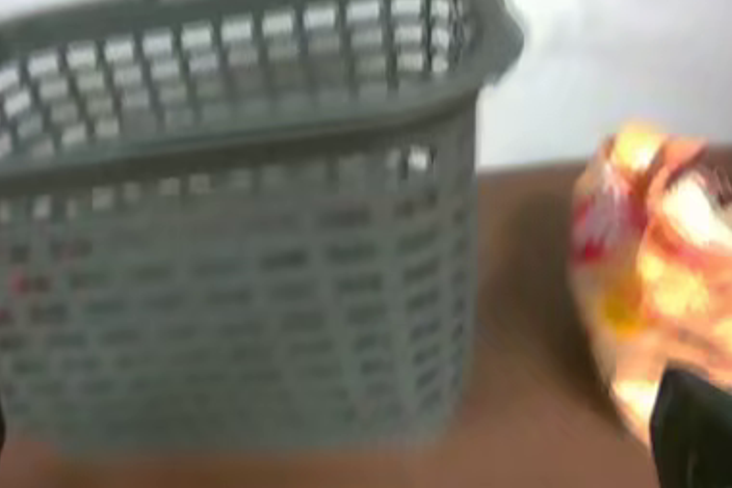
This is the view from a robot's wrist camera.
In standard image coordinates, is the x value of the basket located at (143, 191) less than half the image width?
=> yes
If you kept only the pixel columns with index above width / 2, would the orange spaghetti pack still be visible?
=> yes
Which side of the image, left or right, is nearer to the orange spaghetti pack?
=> right
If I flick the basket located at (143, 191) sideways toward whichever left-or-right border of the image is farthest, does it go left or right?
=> right
